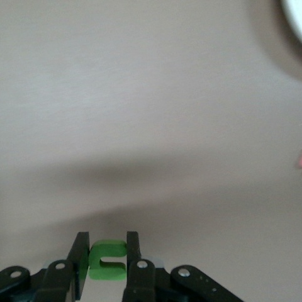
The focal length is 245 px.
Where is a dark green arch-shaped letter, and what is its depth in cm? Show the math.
Pixel: (95, 258)
Endpoints: (107, 240), (107, 279)
Apparent size = 279 - 240 = 39 px
Actual size ≈ 2.4 cm
Depth = focal length * actual size / apparent size = 245 * 2.4 / 39 = 15.1 cm
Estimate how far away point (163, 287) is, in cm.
10.7
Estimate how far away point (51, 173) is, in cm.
24.8
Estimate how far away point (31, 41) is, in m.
0.234
